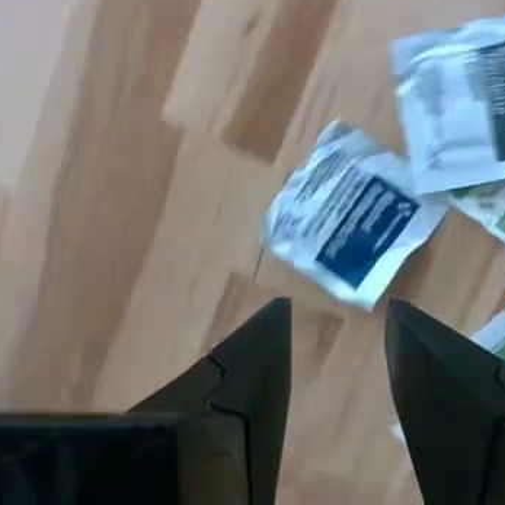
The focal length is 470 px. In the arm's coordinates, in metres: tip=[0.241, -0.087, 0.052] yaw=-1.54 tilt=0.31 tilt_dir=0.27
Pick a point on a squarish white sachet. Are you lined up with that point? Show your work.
Squarish white sachet: at (355, 223)
Spot straight below the gripper: (339, 294)
Error right in the image ≈ 0.006 m
Error up in the image ≈ 0.025 m
Image right, in the arm's axes = (cos(yaw), sin(yaw)) = (cos(-1.54), sin(-1.54)) = (0.031, -1.000)
Image up, in the arm's axes = (-sin(yaw), cos(yaw)) = (1.000, 0.031)
Move = error right · image right + error up · image up = 0.006 · (0.031, -1.000) + 0.025 · (1.000, 0.031) = (0.025, -0.005) m
New position = tip + move = (0.241, -0.087) + (0.025, -0.005) = (0.266, -0.092) m
Distance to move = √(0.025² + (-0.005)²) = 0.025 m
Lined up (within 0.02 m)? 0.025 ≥ 0.02, so no
